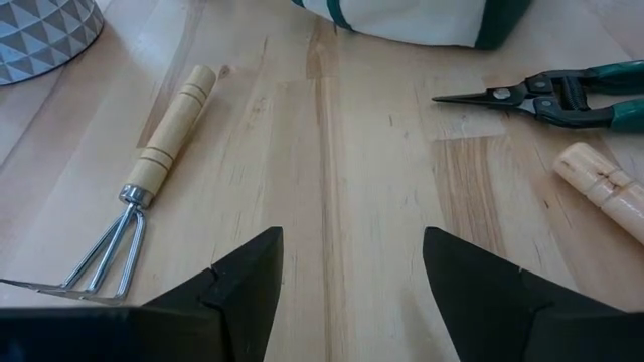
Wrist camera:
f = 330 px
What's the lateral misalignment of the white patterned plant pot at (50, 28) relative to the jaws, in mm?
left: 228mm
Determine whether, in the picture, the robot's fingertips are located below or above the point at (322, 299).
above
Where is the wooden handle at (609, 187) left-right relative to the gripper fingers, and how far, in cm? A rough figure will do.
right: 11cm
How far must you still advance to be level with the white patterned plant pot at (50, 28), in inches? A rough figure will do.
7in
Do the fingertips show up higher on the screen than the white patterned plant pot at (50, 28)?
no
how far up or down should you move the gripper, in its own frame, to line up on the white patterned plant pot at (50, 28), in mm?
up: 84mm
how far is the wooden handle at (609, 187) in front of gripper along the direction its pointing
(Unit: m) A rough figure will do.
0.03m
